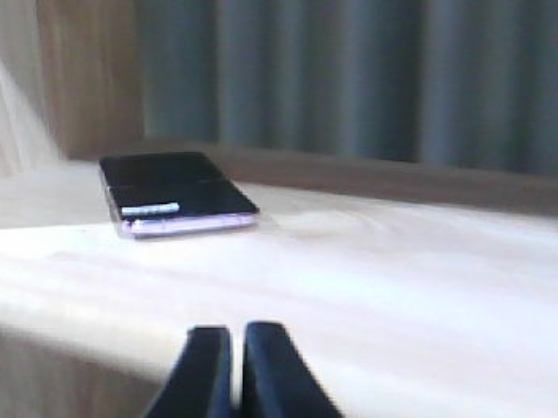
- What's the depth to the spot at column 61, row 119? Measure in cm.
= 55.6
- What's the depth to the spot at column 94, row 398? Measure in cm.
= 61.6
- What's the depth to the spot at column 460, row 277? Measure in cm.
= 33.8
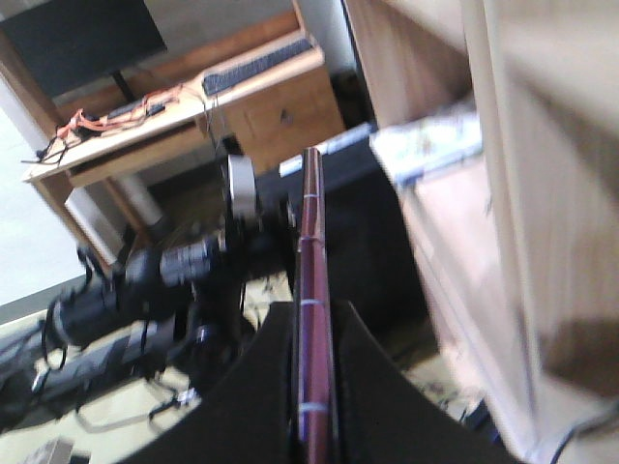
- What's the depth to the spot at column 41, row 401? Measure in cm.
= 54.4
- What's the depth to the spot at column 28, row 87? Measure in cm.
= 194.7
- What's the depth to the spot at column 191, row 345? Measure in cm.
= 50.3
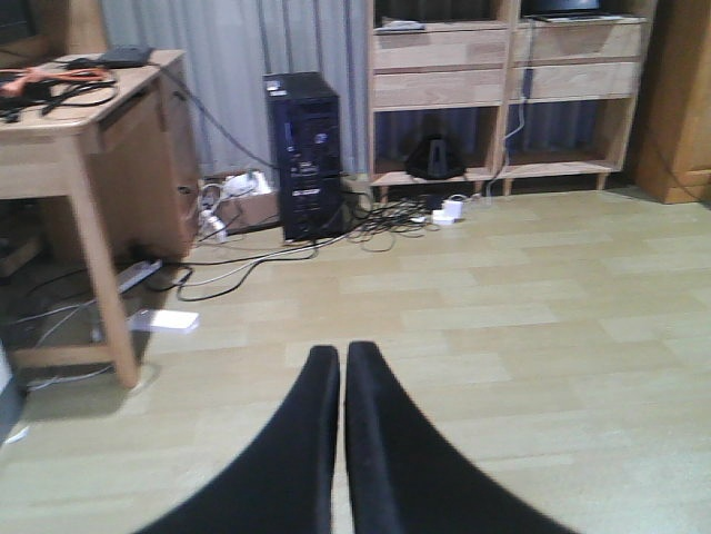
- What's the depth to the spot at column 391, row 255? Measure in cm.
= 201.5
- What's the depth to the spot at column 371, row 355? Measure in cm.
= 11.6
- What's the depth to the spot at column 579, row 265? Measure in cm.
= 198.4
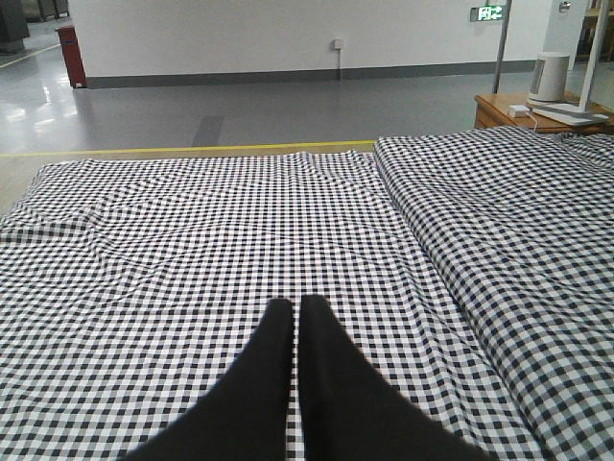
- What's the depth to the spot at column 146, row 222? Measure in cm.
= 110.5
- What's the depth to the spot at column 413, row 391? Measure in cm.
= 64.5
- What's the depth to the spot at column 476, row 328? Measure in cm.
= 72.2
